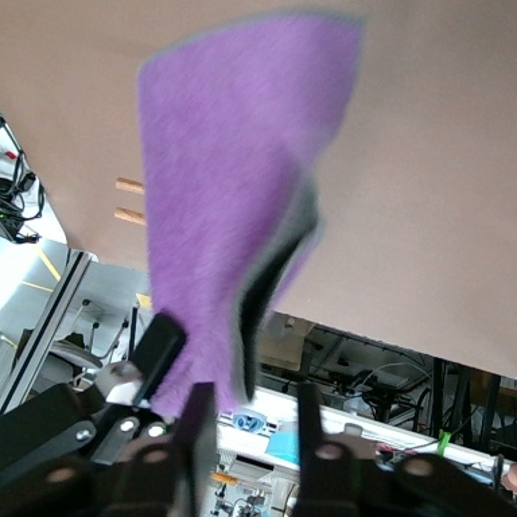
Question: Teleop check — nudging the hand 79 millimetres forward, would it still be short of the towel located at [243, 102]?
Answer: Yes.

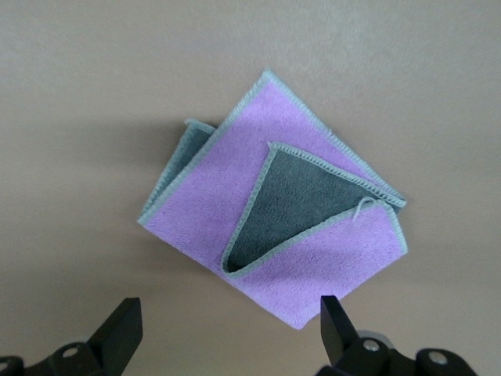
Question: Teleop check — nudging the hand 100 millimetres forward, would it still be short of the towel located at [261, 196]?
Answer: No.

